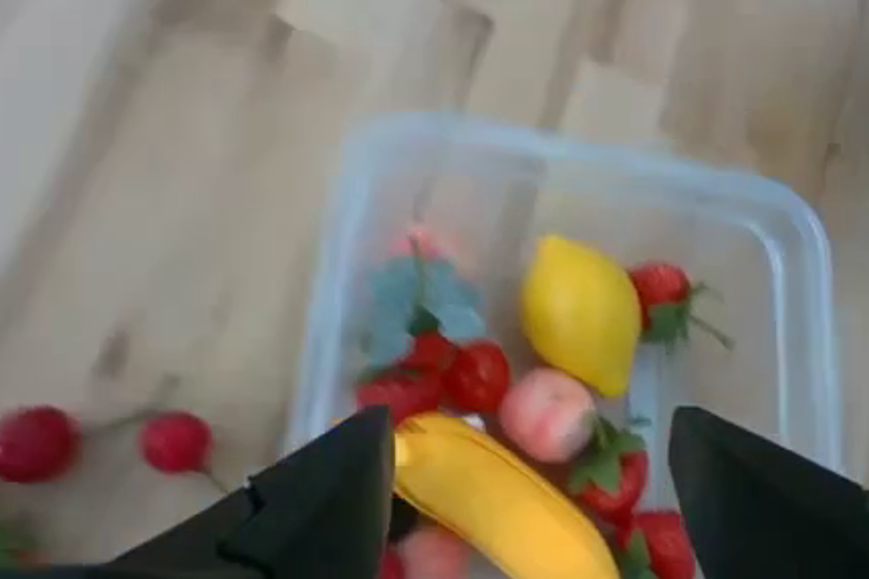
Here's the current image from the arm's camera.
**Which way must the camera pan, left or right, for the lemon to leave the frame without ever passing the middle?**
Left.

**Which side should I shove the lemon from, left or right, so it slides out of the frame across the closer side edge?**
Left.

